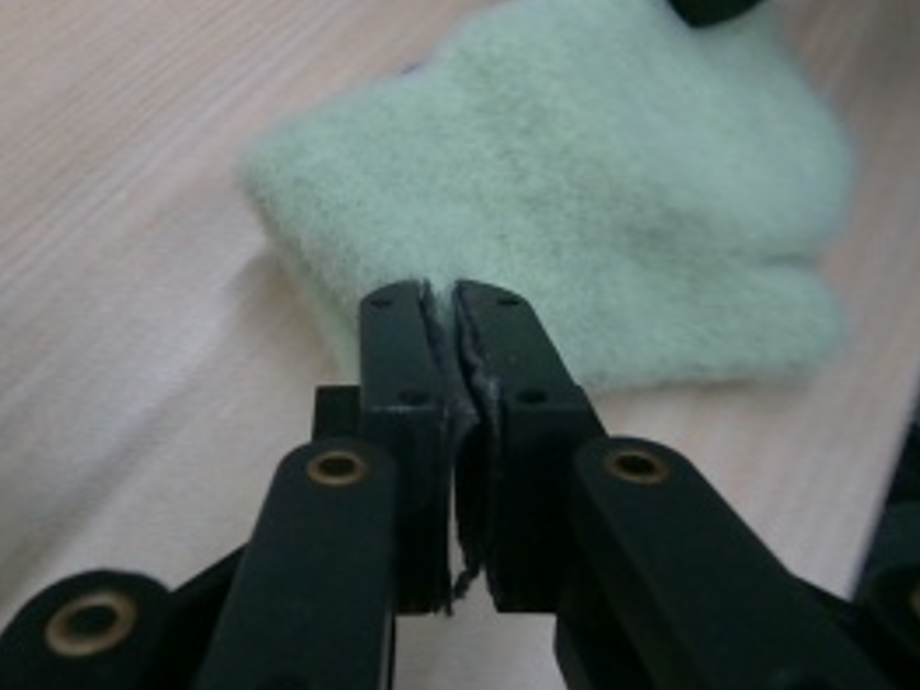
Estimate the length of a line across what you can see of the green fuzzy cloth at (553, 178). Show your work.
Physical size: about 6.8 cm
Endpoints: (465, 22), (666, 379)
Apparent size = sqrt((666 - 465)^2 + (379 - 22)^2) = 410 px
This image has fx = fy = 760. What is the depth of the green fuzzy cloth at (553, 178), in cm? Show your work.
Distance from the camera = focal length * physical size / apparent size = 760 * 6.8 / 410 = 12.6 cm
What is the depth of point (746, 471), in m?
0.132
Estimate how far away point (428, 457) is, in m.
0.070
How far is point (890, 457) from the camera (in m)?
0.138
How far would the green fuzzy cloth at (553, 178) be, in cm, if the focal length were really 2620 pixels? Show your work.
Distance from the camera = focal length * physical size / apparent size = 2620 * 6.8 / 410 = 43.5 cm
